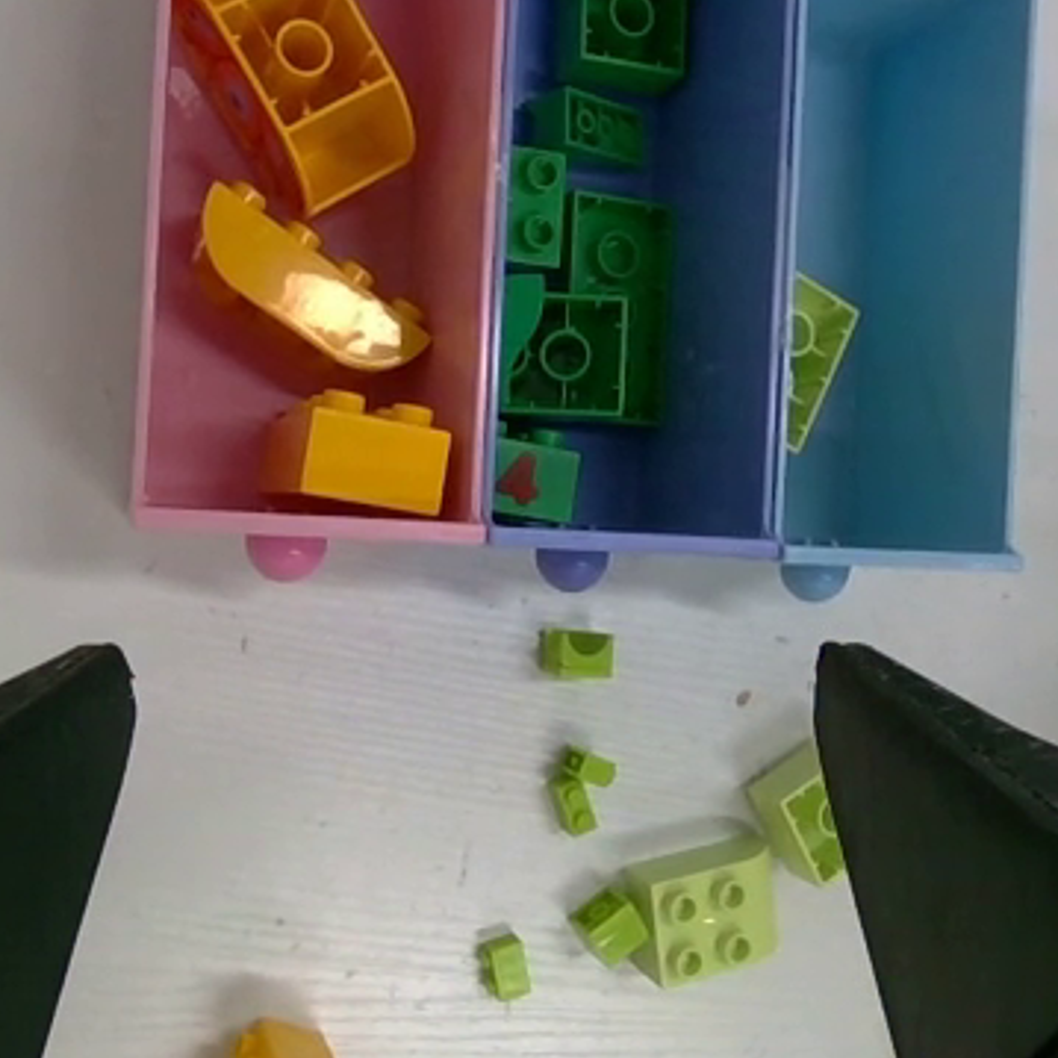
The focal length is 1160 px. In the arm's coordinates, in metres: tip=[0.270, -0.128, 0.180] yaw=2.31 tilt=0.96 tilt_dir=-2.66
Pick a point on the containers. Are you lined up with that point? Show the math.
Containers: pixel (325, 523)
Spot straight below the gripper: (271, 623)
Error right in the picture ≈ 0.000 m
Error up in the picture ≈ 0.024 m
Picture right, in the arm's axes = (cos(yaw), sin(yaw)) = (cos(2.31), sin(2.31)) = (-0.674, 0.739)
Picture up, in the arm's axes = (-sin(yaw), cos(yaw)) = (-0.739, -0.674)
Move = error right · picture right + error up · picture up = 0.000 · (-0.674, 0.739) + 0.024 · (-0.739, -0.674) = (-0.018, -0.016) m
Target = tip + move = (0.270, -0.128) + (-0.018, -0.016) = (0.252, -0.144) m
Distance to move = √((-0.018)² + (-0.016)²) = 0.024 m
Lined up (within 0.02 m)? 0.024 ≥ 0.02, so no
